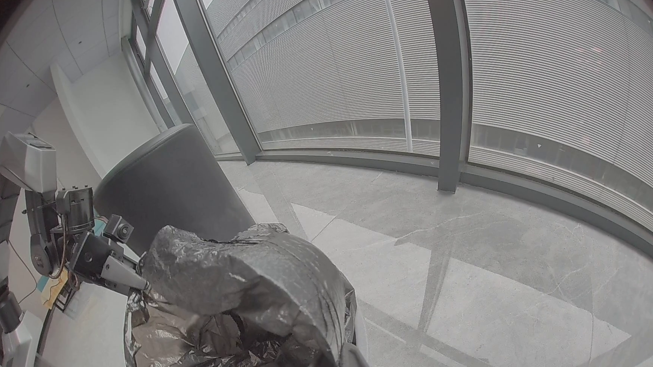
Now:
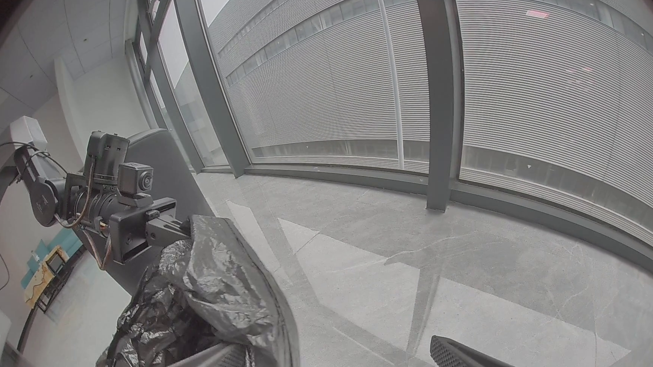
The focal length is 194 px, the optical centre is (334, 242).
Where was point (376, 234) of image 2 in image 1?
[392, 215]
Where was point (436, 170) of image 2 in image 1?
[447, 153]
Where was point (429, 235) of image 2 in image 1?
[440, 215]
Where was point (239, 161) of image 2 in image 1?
[250, 148]
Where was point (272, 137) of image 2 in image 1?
[283, 123]
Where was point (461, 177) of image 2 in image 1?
[470, 159]
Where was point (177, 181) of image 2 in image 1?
[209, 176]
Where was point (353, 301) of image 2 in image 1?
[375, 274]
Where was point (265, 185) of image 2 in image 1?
[280, 171]
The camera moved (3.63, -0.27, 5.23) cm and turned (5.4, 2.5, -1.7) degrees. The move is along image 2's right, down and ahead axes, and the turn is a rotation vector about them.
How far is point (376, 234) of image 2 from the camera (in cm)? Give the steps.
Same point in image 1: (392, 215)
Lens distortion: small
Without the rotation = (392, 215) rotated by (-5.4, -2.5, 1.7) degrees = (383, 235)
Disparity in x = 383 − 376 = 7 px, too small to triangulate
Estimated depth ≈ 55.3 cm
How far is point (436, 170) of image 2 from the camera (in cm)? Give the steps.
Same point in image 1: (447, 153)
Lens distortion: too large to triangulate
Estimated depth ≈ 50.4 cm
